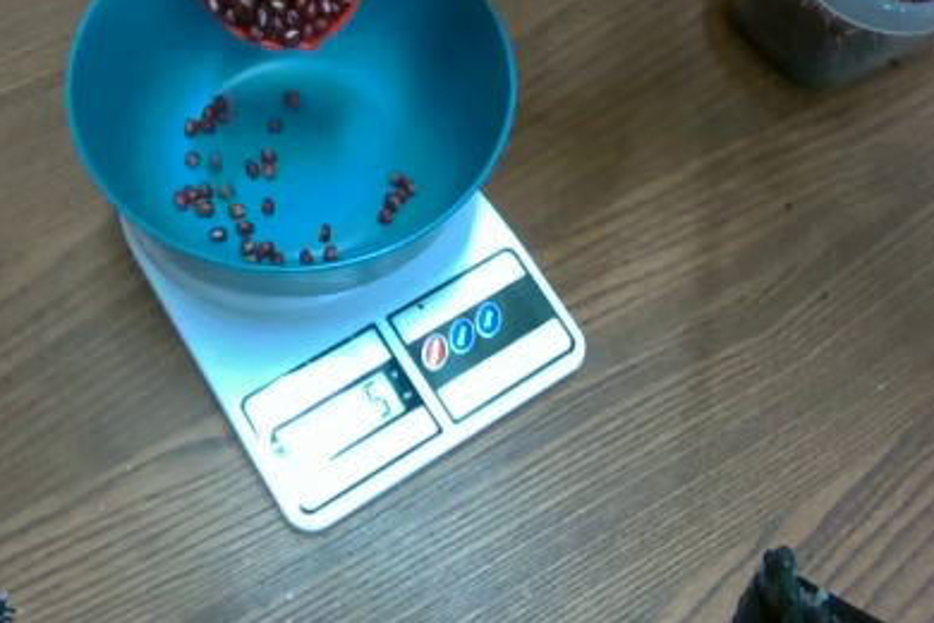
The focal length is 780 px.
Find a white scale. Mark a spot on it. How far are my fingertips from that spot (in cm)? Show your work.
Where the fingertips would meet: pixel (371, 605), depth: about 9.5 cm
White scale: pixel (367, 374), depth: about 33.4 cm
Forward = object depth - fingertip depth = 33.4 - 9.5 = 23.9 cm
Right of the fingertips: about -0.4 cm
Down from the fingertips: about -1.4 cm
Distance = sqrt(forward^2 + right^2 + down^2) = sqrt(23.9^2 + (-0.4)^2 + (-1.4)^2) = 23.9 cm
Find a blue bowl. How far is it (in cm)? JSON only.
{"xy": [405, 85], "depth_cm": 36.1}
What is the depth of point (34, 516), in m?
0.33
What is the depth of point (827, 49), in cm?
39.0
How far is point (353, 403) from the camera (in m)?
0.33
